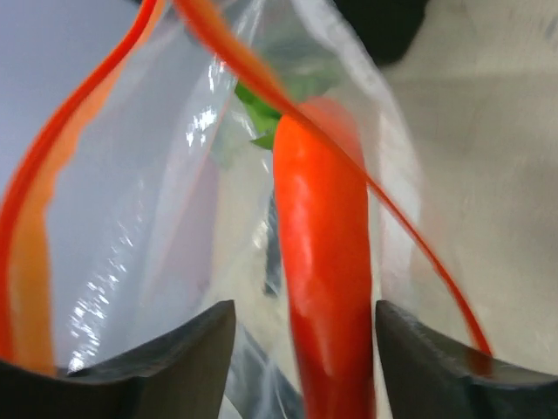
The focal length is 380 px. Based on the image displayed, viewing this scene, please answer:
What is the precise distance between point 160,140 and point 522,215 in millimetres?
526

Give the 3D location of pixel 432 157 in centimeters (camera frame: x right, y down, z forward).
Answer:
(11.3, -3.8, 26.9)

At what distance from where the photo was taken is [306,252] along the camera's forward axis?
11.8cm

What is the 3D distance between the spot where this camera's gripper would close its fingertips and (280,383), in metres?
0.363

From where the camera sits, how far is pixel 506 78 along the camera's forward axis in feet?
0.724

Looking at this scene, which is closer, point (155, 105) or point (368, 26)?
point (368, 26)

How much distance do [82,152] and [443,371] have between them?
0.596 metres

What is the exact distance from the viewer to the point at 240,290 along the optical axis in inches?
22.31

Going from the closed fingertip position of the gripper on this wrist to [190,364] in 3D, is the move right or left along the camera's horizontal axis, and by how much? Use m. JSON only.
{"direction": "left", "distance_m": 0.029}

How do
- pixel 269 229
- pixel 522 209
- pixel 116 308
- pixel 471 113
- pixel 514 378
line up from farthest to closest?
pixel 116 308, pixel 269 229, pixel 471 113, pixel 522 209, pixel 514 378

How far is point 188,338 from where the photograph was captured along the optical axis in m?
0.097

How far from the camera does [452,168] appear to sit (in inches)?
10.00

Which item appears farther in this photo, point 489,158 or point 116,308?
point 116,308

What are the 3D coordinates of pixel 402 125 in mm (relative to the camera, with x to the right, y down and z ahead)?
(98, -67, 295)

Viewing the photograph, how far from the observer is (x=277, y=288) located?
46.9 centimetres

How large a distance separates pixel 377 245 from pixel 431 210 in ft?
0.209

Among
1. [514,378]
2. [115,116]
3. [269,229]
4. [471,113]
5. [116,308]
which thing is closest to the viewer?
[514,378]

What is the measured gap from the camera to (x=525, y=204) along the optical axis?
8.32 inches

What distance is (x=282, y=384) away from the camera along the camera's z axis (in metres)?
0.458

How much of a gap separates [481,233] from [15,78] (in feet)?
1.866

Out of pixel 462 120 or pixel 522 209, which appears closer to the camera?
pixel 522 209

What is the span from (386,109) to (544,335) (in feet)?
0.649

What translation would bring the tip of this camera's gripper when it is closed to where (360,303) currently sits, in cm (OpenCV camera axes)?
(1.7, -0.8, -2.6)

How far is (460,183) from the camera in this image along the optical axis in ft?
0.815

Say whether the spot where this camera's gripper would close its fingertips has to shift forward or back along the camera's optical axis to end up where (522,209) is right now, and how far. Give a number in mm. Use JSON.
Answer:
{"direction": "forward", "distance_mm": 67}

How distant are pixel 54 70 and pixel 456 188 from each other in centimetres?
52.4

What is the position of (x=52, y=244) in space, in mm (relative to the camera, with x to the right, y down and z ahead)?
(-331, 52, 577)
